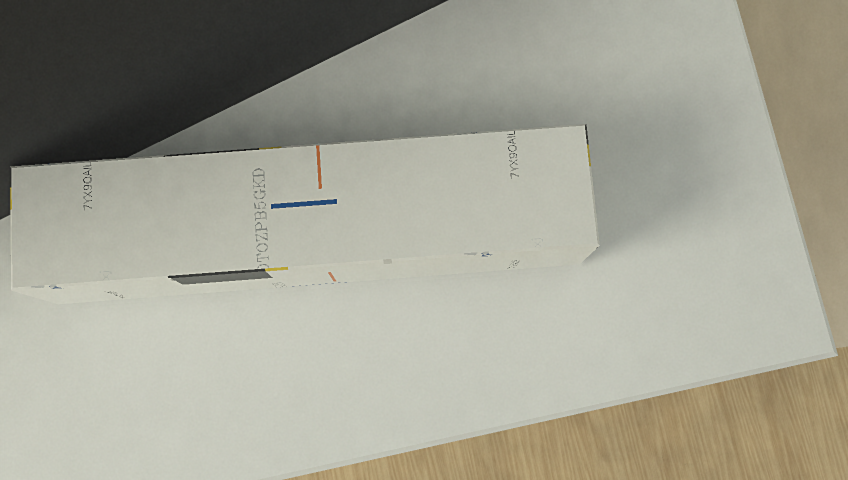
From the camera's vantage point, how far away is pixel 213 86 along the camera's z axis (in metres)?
0.359

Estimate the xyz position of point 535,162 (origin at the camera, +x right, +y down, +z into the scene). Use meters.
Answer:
(0.038, -0.026, 0.336)

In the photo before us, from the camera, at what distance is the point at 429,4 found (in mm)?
387

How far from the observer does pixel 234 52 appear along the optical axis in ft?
1.118

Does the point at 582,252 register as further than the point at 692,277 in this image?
No

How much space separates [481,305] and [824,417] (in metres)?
0.844

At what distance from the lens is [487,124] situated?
384 mm

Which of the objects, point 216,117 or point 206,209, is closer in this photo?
point 206,209

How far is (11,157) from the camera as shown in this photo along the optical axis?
1.089ft

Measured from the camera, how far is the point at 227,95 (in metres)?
0.373

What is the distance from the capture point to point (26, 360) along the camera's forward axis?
0.368m

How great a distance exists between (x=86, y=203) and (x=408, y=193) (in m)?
0.108

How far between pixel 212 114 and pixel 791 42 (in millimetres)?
558

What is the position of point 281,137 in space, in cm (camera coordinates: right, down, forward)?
(-5.5, -3.9, 38.3)

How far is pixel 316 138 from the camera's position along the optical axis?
1.257ft

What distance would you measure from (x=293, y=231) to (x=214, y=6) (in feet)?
0.252

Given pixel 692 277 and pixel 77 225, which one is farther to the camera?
pixel 692 277
